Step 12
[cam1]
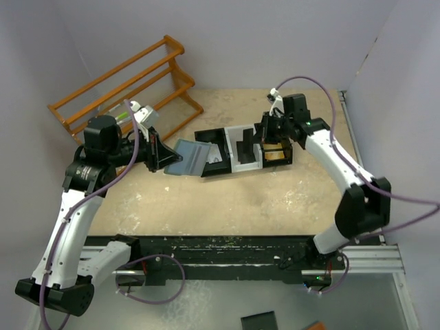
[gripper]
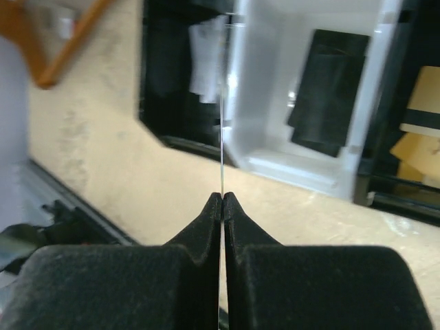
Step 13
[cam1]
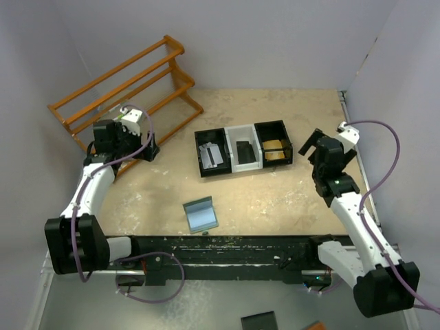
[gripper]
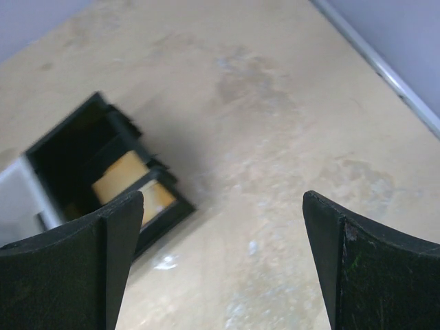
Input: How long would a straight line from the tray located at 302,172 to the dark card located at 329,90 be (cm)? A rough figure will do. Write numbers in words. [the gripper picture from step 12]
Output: Nine centimetres.
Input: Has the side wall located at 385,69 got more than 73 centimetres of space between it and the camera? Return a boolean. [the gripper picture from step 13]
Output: False
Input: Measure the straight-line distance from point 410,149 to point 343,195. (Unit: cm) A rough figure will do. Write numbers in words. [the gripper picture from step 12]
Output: Seven centimetres.
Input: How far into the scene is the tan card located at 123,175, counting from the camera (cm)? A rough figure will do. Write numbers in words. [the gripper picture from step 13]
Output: Thirty-six centimetres.
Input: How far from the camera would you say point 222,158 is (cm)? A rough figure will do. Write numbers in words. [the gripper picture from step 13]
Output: Thirty-five centimetres.
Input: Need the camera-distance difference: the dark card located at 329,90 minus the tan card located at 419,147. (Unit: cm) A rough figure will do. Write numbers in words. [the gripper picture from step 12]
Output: Four centimetres.
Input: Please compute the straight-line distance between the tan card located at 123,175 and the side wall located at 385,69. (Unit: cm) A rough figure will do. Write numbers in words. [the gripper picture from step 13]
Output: Thirty-seven centimetres.
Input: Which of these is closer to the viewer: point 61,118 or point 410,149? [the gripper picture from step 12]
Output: Point 410,149.
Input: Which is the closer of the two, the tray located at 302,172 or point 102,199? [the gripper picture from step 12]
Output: The tray located at 302,172.
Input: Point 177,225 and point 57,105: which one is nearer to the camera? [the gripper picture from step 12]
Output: Point 177,225.
